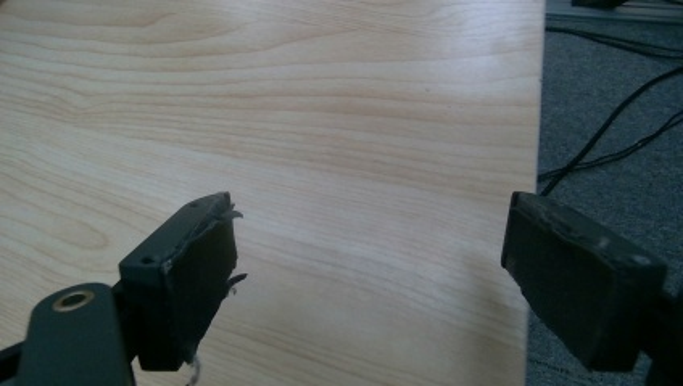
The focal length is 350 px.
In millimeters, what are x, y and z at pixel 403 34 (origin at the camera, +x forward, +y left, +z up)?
(169, -30, 76)

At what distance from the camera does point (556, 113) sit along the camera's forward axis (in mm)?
954

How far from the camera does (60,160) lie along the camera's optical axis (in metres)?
0.155

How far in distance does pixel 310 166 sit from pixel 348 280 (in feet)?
0.157

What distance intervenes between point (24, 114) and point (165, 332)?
17.5 centimetres

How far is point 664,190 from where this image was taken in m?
0.815

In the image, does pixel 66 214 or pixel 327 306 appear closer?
pixel 327 306

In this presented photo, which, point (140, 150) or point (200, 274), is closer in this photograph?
point (200, 274)

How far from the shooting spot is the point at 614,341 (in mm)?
64

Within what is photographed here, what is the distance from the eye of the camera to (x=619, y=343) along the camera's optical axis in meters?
0.064

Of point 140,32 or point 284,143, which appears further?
point 140,32

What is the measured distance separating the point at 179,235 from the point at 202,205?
0.015m

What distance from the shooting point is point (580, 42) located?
3.503ft

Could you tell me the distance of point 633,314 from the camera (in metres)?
0.062

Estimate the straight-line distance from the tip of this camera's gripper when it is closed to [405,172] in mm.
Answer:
29

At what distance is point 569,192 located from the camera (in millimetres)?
842

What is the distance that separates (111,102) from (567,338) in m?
0.200

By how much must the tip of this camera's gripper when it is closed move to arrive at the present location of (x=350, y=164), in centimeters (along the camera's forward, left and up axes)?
(2.4, 0.5, 1.7)

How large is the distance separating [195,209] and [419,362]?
0.075 meters

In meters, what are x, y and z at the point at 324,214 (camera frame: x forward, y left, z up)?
(0.127, 0.006, -0.008)

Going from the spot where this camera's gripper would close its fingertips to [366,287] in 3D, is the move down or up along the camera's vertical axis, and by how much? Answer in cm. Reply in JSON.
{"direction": "down", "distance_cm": 2.4}

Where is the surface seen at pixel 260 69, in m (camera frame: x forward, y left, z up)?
(0.168, 0.039, 0.059)

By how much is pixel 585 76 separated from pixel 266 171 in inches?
46.47

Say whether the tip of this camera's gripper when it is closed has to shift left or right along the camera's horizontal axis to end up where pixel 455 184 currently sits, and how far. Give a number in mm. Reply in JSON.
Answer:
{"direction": "right", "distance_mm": 33}

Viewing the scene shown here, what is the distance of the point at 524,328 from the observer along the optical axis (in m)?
0.103

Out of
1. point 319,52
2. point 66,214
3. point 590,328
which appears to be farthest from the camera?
point 319,52

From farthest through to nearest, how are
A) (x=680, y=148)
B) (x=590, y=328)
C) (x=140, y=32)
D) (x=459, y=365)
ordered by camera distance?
1. (x=680, y=148)
2. (x=140, y=32)
3. (x=459, y=365)
4. (x=590, y=328)
